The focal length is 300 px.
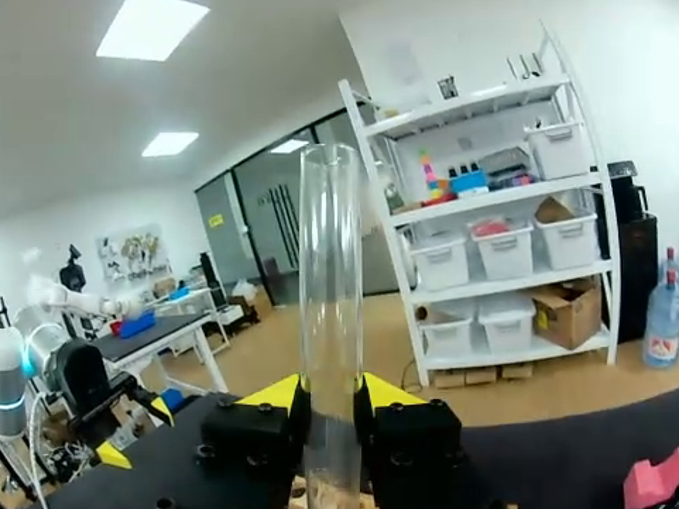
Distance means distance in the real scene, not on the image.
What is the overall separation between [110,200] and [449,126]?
4657mm

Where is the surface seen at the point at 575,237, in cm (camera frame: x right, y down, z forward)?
(104.3, -9.0, 102.0)

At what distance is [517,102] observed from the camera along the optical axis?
4.244 feet

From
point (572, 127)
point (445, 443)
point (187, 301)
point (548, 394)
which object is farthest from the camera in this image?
point (187, 301)

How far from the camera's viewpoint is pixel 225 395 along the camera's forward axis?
58.7 cm

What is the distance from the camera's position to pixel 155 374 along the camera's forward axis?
2.79 m

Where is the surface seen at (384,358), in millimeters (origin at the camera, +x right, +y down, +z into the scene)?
(331, 764, 2081)

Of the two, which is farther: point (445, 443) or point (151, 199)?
point (151, 199)

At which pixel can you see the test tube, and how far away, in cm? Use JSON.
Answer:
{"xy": [329, 364], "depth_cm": 8.8}

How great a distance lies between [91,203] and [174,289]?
1.96 metres

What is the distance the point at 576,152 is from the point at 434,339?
1.20 metres

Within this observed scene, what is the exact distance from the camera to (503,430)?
0.29 meters

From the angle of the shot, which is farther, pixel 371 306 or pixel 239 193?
pixel 239 193

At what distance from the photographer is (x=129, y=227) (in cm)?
379.6

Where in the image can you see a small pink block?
[657, 481]

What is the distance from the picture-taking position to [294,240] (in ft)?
13.06

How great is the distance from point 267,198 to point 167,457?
12.669ft

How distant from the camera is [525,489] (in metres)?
0.19

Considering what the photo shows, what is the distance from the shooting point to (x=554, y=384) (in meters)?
1.13
